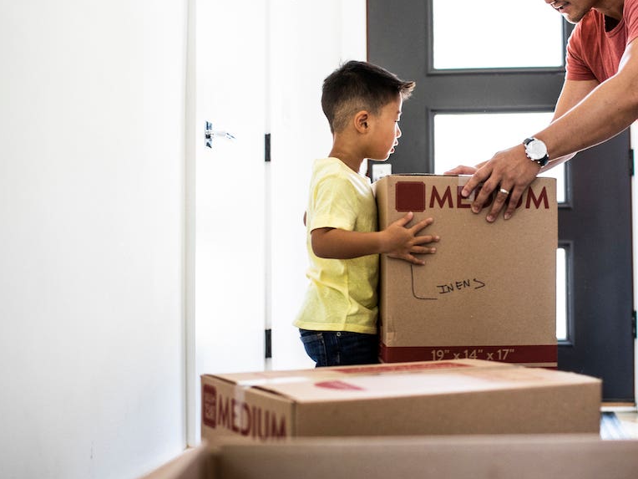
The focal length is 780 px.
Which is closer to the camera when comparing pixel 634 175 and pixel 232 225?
pixel 232 225

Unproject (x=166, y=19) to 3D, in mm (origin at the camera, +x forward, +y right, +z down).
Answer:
(1786, -344, -499)

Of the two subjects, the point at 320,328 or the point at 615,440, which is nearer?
the point at 615,440

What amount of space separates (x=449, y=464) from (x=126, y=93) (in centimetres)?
125

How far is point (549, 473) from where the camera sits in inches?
17.8

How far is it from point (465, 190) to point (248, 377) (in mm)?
597

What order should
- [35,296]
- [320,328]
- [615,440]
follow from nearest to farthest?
[615,440]
[35,296]
[320,328]

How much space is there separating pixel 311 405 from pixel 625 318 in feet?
7.60

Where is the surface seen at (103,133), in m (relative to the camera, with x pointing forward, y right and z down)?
(1.44, -0.39, -0.19)

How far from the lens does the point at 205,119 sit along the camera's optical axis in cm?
203

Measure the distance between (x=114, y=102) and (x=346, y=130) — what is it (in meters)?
0.49

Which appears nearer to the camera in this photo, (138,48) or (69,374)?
(69,374)

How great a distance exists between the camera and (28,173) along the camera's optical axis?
118 cm

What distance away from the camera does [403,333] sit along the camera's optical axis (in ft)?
4.25

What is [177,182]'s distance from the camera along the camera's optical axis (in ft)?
6.11

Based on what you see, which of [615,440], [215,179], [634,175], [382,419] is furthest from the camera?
[634,175]

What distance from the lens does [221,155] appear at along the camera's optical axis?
214 centimetres

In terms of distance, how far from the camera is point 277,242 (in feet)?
8.81

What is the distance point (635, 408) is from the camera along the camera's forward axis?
106 inches

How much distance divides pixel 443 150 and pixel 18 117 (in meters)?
1.90

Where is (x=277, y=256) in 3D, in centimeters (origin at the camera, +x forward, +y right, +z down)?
(268, -14, 6)

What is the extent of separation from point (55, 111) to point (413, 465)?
3.26ft

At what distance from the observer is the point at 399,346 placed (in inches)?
51.0
